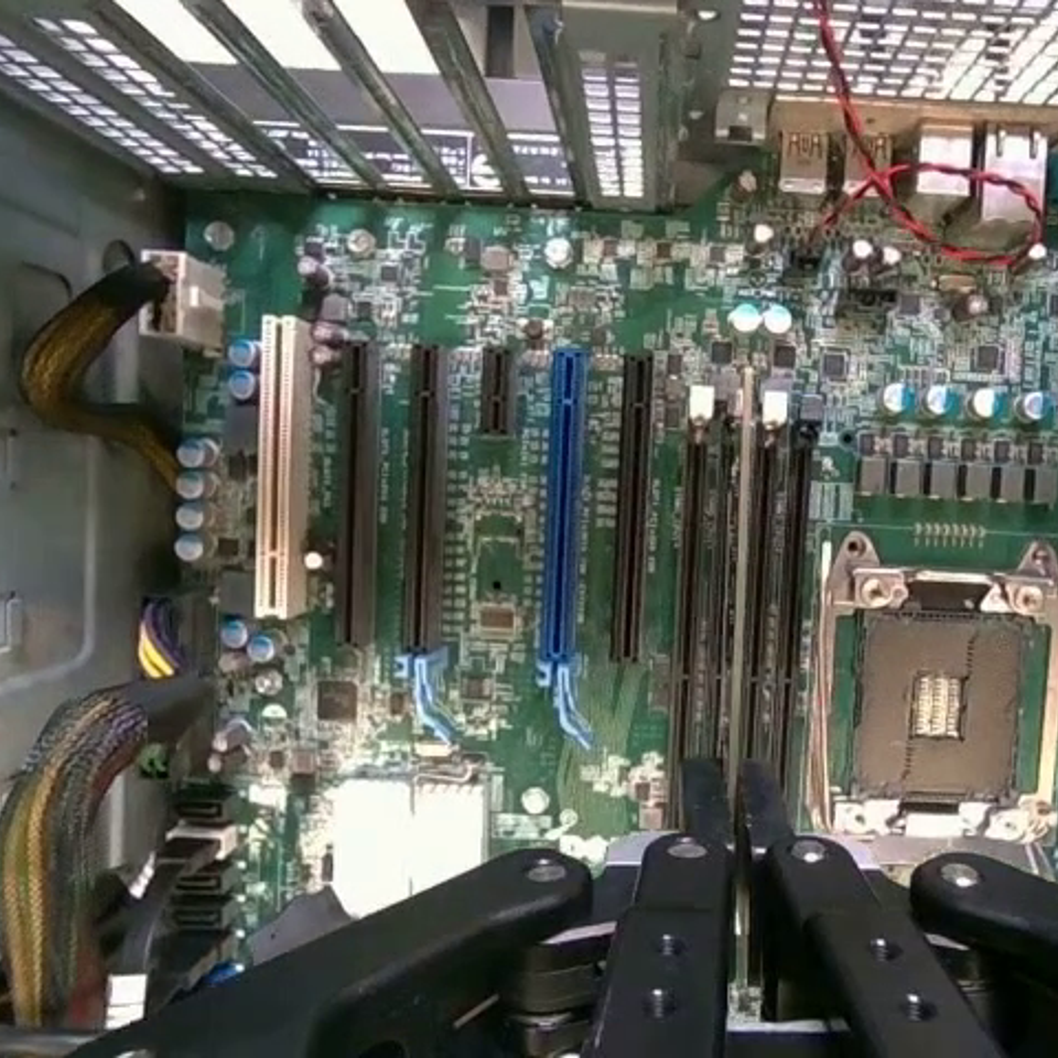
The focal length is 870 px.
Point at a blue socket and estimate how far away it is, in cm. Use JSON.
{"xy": [560, 508], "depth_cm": 24.9}
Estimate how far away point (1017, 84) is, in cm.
20.5
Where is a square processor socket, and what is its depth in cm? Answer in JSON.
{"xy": [935, 686], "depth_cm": 26.3}
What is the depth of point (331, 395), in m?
0.254
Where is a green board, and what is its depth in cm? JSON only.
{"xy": [486, 574], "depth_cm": 26.0}
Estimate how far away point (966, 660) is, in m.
0.263
